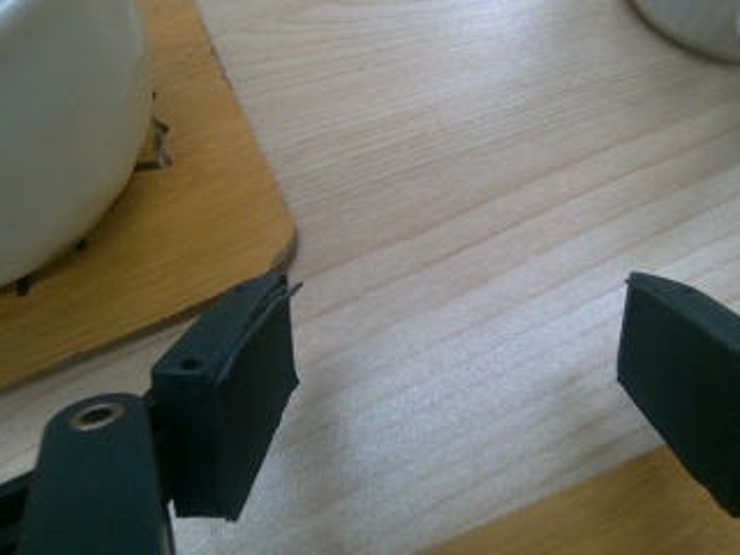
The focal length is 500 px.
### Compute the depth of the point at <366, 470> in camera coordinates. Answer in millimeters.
108

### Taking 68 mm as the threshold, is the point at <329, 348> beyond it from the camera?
Yes.

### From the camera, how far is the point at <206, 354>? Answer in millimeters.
72

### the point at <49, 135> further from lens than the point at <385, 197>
No.

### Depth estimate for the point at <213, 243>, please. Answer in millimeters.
134

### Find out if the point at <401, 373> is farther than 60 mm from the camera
Yes.

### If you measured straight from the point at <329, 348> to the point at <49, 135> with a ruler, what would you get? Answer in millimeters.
70

